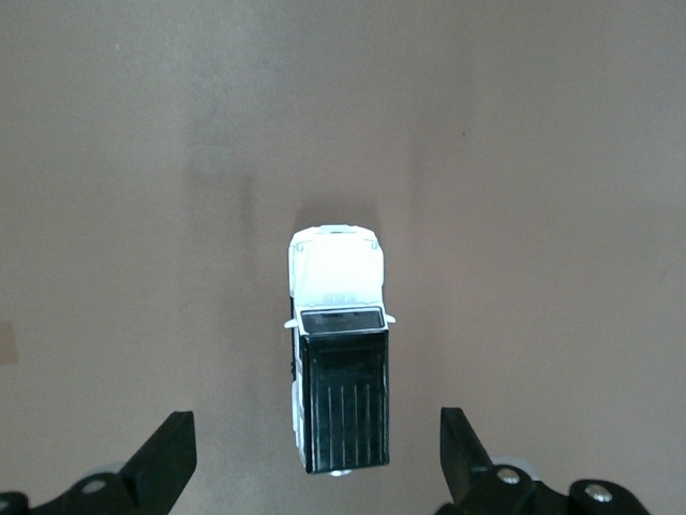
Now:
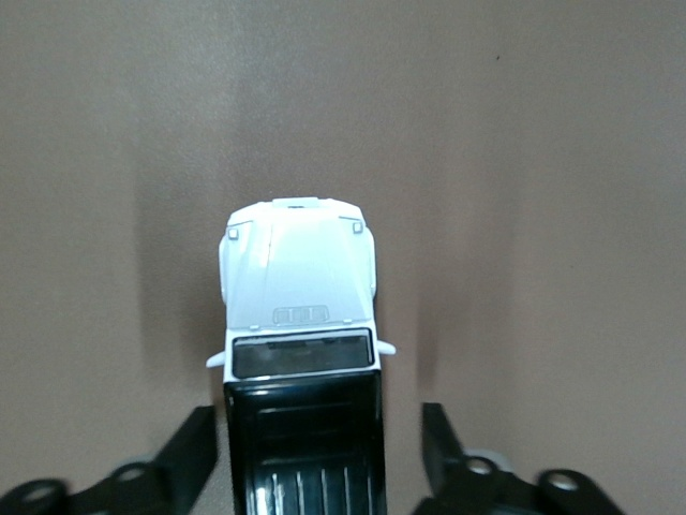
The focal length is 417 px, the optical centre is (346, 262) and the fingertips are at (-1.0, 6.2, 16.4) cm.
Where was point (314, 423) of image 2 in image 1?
[351, 359]
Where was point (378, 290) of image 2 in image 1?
[384, 284]
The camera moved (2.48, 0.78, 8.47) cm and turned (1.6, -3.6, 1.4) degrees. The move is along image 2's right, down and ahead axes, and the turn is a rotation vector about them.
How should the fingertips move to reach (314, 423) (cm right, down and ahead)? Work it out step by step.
Match in image 1: (351, 359)
Lens distortion: small
With the camera's turn undone = (351, 359) rotated by (-1.6, 3.6, -1.4) degrees = (380, 371)
Parallax in x = 380 - 314 = 66 px
Pixels from centre = 380 - 346 = 34 px
Depth = (focal length × move right - pixels from centre × move ahead) / parallax = (417 × 2.48 - 34 × 8.47) / 66 = (1034.16 - 287.98) / 66 = 746.18 / 66 = 11.3 cm
Right of the camera = (x - centre x) × depth / focal length = (314 - 346) × 11.3 / 417 = -0.9 cm
Down from the camera = (y - centre y) × depth / focal length = (423 - 262) × 11.3 / 417 = 4.4 cm
From the fingertips = (right, down, depth) - fingertips = (-0.9, 4.4, 11.3) - (-1.0, 6.2, 16.4) = (0.1, -1.8, -5.1) cm
Between the fingers? no
